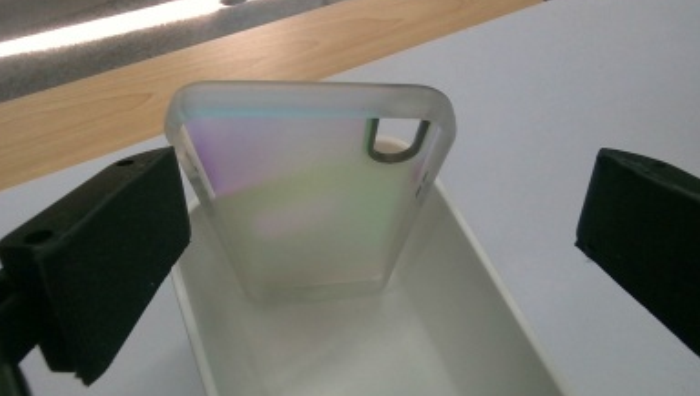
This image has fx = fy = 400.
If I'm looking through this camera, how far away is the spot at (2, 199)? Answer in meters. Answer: roughly 0.237 m
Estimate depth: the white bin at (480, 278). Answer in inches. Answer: roughly 5.5 in
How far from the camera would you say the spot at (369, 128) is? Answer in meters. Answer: roughly 0.110 m
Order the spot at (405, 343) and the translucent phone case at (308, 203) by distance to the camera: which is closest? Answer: the translucent phone case at (308, 203)
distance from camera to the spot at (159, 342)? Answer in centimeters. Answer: roughly 20.3 cm
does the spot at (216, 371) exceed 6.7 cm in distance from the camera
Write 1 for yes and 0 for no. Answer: 1
